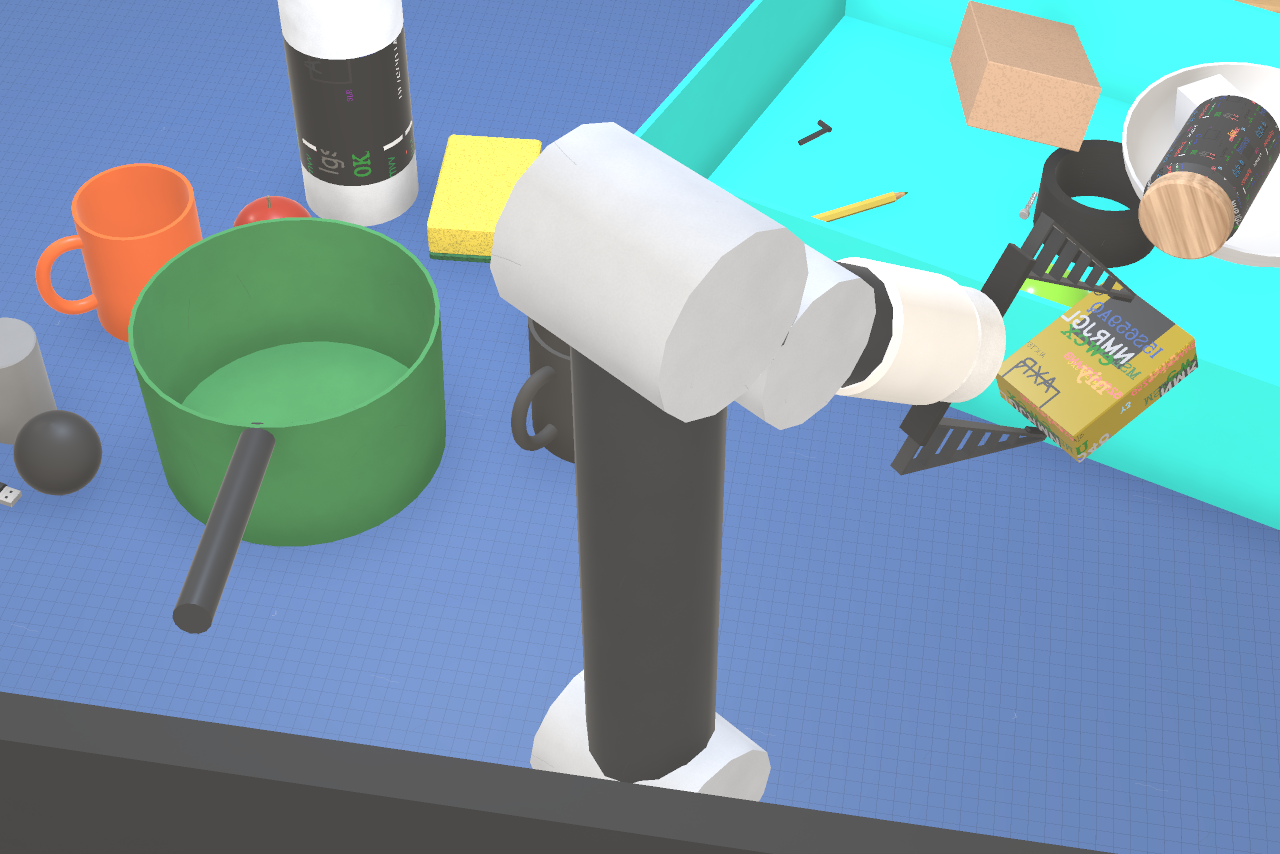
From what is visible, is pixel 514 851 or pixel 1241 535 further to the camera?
pixel 1241 535

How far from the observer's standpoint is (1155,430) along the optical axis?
1.320 metres

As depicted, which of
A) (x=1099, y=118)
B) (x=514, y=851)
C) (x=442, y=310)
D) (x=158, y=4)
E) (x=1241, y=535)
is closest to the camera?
(x=514, y=851)

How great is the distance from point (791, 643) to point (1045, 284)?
1.066ft

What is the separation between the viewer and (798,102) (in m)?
1.639

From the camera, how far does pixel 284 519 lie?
1.285 meters

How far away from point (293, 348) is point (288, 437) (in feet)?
0.700

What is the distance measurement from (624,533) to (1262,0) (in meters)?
2.296

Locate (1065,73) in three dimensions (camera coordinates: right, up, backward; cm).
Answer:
(31.9, 26.5, -149.6)

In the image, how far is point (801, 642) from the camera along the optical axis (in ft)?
4.115

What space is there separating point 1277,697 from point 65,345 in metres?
0.862

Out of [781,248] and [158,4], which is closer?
[781,248]

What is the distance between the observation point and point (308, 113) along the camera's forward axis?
4.803 feet

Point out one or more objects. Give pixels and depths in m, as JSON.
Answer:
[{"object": "box", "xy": [1096, 370], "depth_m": 1.138}, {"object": "pencil", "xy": [860, 206], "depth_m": 1.536}]

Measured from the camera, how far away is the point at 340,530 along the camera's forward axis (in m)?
1.304

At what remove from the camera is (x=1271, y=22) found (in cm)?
153.2

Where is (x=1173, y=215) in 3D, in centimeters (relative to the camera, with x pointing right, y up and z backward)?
(36.1, 14.3, -135.1)

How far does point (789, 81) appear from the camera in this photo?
1.659m
